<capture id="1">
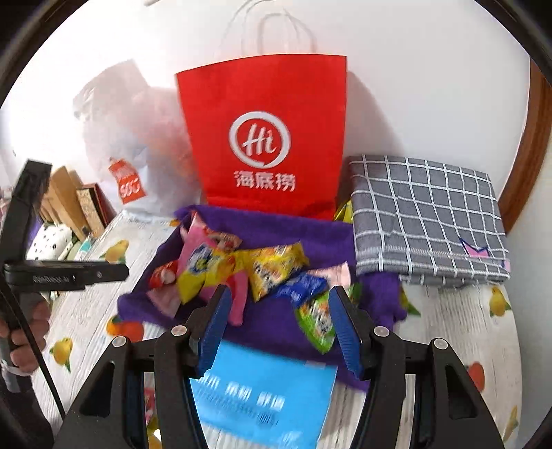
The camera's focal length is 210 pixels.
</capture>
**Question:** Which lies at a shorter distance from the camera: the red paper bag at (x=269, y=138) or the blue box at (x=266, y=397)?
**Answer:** blue box

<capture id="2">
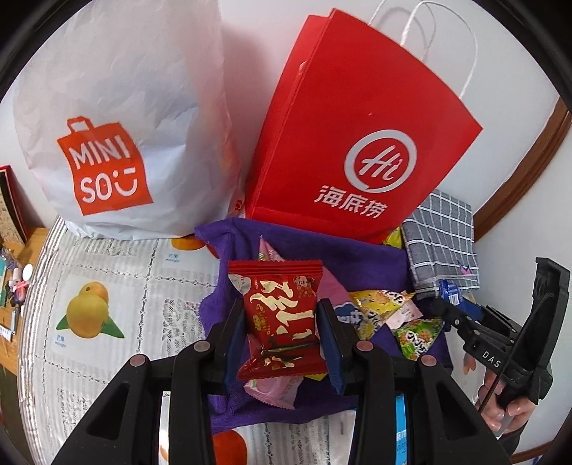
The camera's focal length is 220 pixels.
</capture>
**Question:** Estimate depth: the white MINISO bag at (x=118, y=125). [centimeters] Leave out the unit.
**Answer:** 10.0

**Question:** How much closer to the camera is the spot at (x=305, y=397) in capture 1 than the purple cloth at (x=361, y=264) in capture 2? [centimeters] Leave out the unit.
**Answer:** 17.6

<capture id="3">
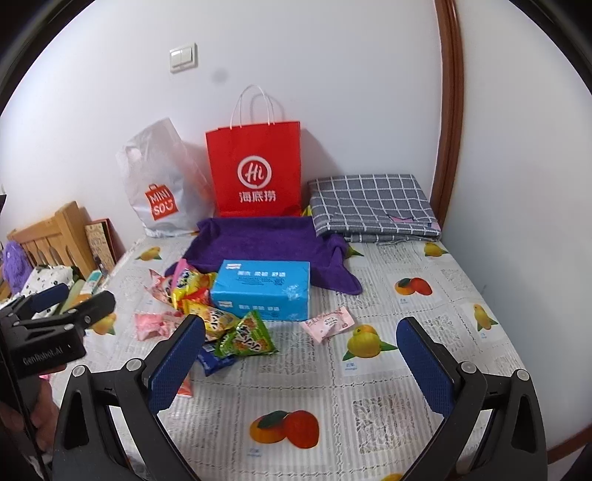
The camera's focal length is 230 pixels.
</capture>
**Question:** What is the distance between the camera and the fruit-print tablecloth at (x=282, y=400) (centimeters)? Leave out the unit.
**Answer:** 24.5

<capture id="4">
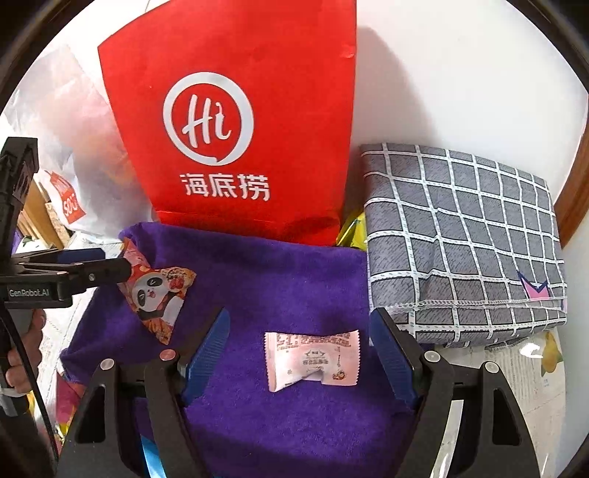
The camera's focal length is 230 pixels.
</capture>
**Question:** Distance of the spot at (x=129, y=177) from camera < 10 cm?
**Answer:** Nope

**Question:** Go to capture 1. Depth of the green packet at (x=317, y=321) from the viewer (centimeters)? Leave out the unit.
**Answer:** 21.0

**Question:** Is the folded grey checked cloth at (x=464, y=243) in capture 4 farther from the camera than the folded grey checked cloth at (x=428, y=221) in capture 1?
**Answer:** Nope

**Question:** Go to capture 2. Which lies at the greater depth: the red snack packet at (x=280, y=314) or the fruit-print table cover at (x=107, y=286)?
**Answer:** fruit-print table cover

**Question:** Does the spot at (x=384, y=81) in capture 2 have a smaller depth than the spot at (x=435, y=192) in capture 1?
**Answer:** Yep

